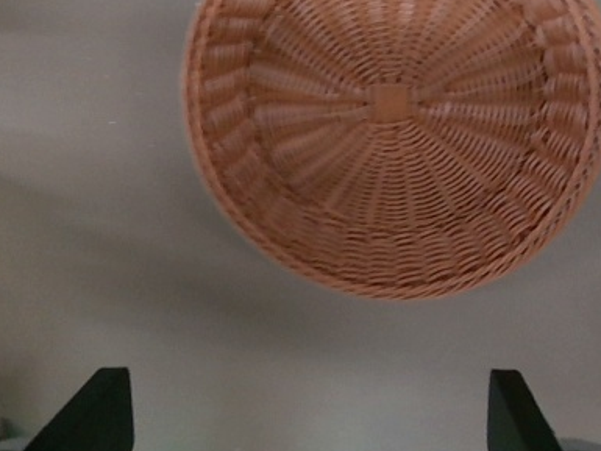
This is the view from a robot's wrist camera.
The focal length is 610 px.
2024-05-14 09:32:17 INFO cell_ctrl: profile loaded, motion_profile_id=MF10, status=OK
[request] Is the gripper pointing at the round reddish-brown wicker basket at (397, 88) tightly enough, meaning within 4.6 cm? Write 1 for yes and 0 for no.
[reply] 0
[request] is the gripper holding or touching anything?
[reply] No, nothing
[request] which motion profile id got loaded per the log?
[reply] The loaded motion profile id is MF10.
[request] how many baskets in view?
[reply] Just one
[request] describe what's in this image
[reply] A round reddish-brown woven basket sits on a plain greyish surface, with two dark gripper fingers showing at the bottom edge.
